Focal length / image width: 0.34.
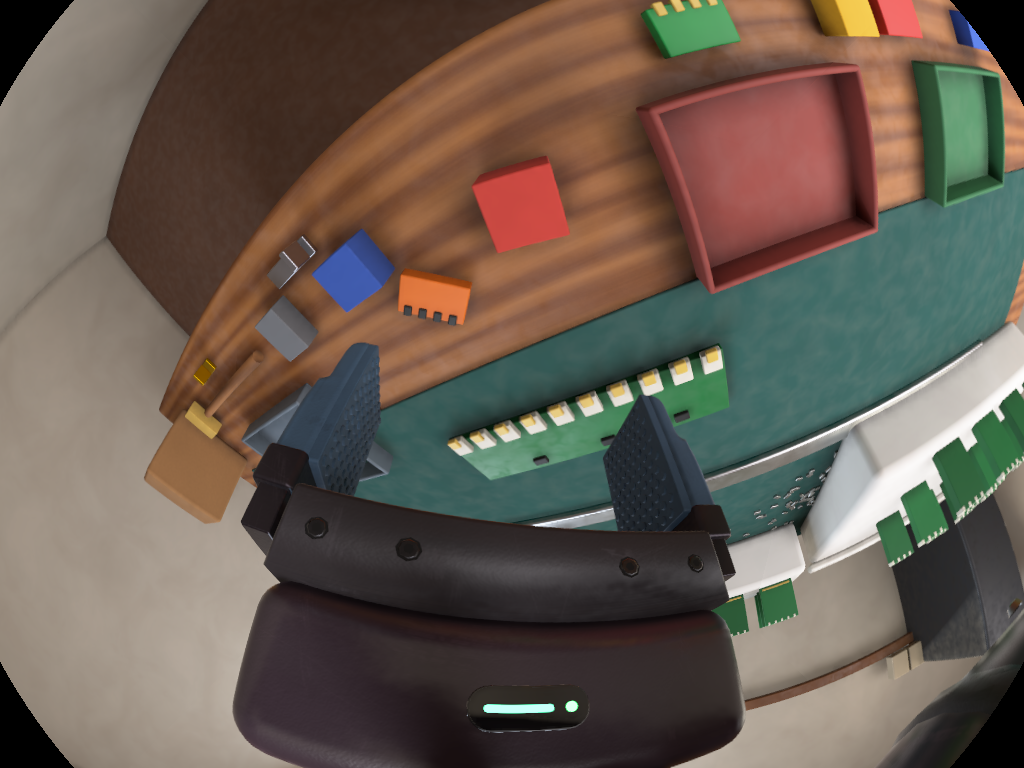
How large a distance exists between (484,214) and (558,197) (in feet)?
0.21

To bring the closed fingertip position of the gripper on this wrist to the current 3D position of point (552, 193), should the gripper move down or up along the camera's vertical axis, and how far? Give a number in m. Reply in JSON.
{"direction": "up", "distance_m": 0.167}

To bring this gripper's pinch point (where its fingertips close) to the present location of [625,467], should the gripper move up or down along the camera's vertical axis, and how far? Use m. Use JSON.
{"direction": "down", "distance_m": 0.022}

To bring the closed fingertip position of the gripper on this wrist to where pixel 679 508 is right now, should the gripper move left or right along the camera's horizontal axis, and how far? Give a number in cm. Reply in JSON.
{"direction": "right", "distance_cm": 5.0}

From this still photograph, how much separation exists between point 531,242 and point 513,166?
7.4cm

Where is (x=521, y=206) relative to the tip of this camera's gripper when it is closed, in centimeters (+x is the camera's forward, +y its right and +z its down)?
(13.8, 1.1, -15.9)

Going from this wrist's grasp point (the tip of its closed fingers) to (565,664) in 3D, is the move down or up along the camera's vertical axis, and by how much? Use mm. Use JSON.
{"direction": "down", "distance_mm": 36}

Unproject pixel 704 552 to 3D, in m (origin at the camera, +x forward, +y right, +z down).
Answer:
(0.067, 0.045, 0.039)

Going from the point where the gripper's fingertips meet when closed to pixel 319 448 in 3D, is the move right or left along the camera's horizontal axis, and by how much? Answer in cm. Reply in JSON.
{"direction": "left", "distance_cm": 4.4}

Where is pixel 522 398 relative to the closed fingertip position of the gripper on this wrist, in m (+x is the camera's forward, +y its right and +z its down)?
(0.368, 0.018, 0.011)

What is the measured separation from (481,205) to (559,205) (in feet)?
0.22

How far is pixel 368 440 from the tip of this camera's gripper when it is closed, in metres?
0.05

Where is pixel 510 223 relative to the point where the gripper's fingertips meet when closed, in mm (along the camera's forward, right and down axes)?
(150, 2, -148)

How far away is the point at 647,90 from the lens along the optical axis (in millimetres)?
221

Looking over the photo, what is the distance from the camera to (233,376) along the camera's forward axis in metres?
0.49

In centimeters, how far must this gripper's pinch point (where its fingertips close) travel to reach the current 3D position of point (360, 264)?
27.3

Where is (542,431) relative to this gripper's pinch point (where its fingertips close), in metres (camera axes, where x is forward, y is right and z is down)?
(0.397, 0.049, 0.063)

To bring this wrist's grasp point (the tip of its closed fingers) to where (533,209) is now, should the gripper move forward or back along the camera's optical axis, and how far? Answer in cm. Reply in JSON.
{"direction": "forward", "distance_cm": 14.0}

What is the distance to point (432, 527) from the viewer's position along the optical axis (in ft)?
0.20

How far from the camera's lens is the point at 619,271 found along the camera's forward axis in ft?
1.18
